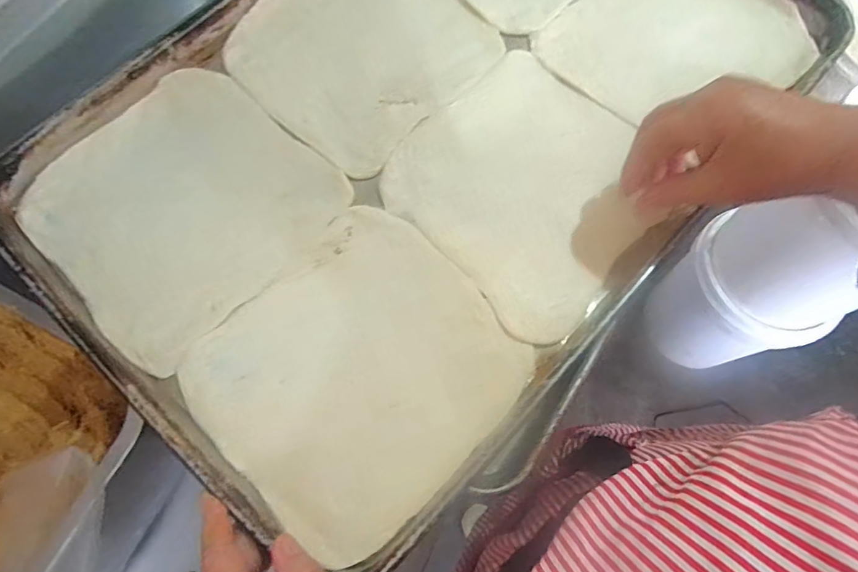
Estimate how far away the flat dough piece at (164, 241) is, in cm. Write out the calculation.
Opposite edges: (97, 329), (303, 143)
True size: about 21.1 cm
Size in pixels = sqrt((303 - 97)^2 + (329 - 143)^2) = 278 px
Focal length: about 490 px
Distance from the camera = focal length * true size / size in pixels = 490 * 21.1 / 278 = 37.2 cm
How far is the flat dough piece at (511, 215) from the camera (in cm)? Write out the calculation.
Opposite edges: (448, 105), (621, 282)
True size: about 19.1 cm
Size in pixels = sqrt((621 - 448)^2 + (282 - 105)^2) = 248 px
Distance from the camera = focal length * true size / size in pixels = 490 * 19.1 / 248 = 37.7 cm
